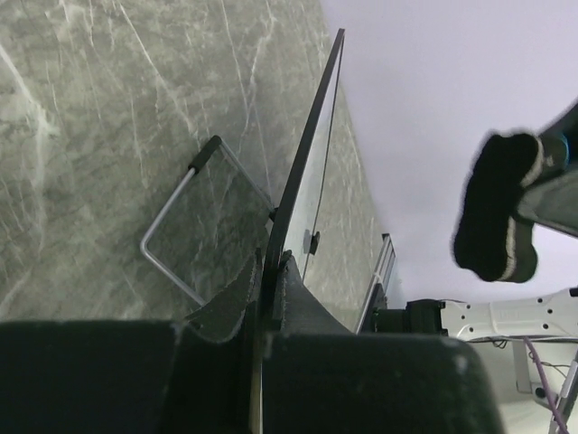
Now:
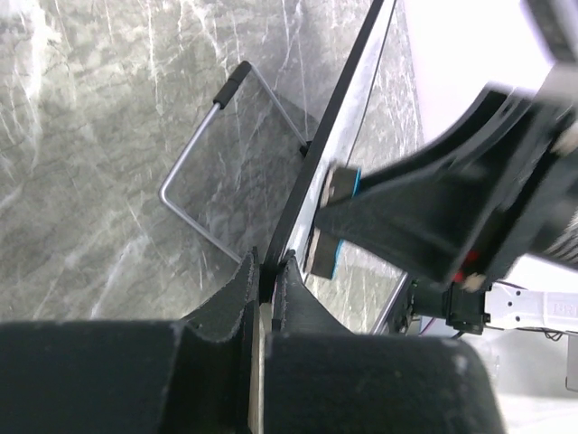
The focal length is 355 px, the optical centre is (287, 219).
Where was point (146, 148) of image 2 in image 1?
[136, 220]
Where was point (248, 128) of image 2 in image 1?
[220, 190]
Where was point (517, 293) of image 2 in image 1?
[468, 307]
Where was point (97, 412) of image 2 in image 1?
on the gripper
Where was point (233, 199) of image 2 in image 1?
[213, 256]
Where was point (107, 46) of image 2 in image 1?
[99, 133]
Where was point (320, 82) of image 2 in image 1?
[275, 141]
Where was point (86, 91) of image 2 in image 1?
[82, 175]
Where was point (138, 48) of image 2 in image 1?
[124, 131]
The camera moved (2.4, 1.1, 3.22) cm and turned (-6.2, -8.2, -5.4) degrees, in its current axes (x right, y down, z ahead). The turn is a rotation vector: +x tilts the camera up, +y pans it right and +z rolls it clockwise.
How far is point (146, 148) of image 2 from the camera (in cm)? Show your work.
Match in image 1: (136, 220)
Lens distortion: small
Corrected for the turn = (136, 220) rotated by (6.2, 8.2, 5.4) degrees = (194, 171)
Disparity in x = 194 - 146 = 48 px
Pixels from centre = 194 - 287 = -93 px
Depth = (focal length * move right - pixels from centre * move ahead) / disparity = (355 * 2.4 - (-93) * 3.22) / 48 = (852 - (-299.46)) / 48 = 1151.46 / 48 = 24.0 cm
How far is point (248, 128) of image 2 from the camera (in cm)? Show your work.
Match in image 1: (220, 190)
Lens distortion: small
Corrected for the turn = (220, 190) rotated by (6.2, 8.2, 5.4) degrees = (276, 148)
Disparity in x = 276 - 248 = 28 px
Pixels from centre = 276 - 287 = -11 px
Depth = (focal length * move right - pixels from centre * move ahead) / disparity = (355 * 2.4 - (-11) * 3.22) / 28 = (852 - (-35.42)) / 28 = 887.42 / 28 = 31.7 cm
